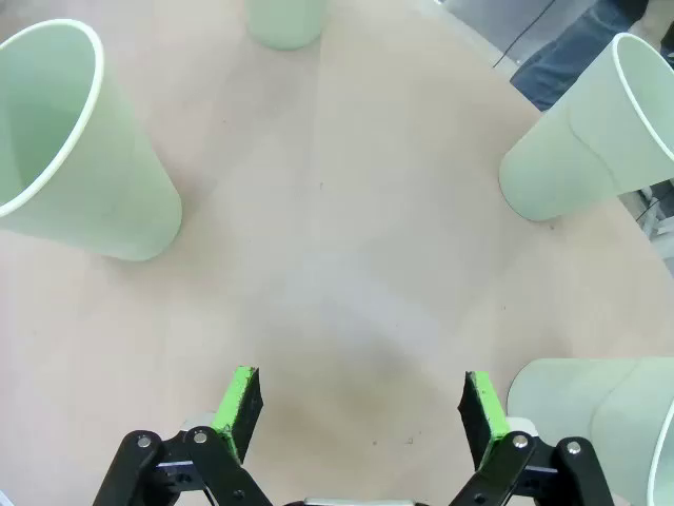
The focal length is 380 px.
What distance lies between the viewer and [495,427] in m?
0.096

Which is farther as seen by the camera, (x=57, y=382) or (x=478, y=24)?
(x=478, y=24)

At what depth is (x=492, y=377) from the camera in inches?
10.60

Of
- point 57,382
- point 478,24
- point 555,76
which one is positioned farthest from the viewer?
point 478,24

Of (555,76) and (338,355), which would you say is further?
(555,76)

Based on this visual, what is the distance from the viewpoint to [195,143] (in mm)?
267

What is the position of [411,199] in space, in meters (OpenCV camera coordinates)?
(0.057, -0.052, 0.282)

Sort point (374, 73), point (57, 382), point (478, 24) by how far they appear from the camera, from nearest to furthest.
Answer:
point (57, 382), point (374, 73), point (478, 24)

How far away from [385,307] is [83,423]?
24.7 centimetres

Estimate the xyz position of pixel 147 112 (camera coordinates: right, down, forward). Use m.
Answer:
(-0.155, -0.127, 0.266)

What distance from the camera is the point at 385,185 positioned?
28.1 centimetres

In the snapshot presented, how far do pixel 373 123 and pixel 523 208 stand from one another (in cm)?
14.0

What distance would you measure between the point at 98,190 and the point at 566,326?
343 mm

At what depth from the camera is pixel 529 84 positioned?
874 millimetres

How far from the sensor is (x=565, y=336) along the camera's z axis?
28.3 cm

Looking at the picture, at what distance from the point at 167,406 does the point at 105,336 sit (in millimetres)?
68

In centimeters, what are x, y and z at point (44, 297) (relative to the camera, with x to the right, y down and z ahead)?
(-22.9, 2.4, 23.4)

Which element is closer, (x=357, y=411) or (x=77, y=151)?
(x=77, y=151)

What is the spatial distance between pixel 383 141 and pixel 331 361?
17.2cm

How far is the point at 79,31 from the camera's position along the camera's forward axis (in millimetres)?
105

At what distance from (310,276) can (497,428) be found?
18.5 cm

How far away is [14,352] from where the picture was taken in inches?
8.76

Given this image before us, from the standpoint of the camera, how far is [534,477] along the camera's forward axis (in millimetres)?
82
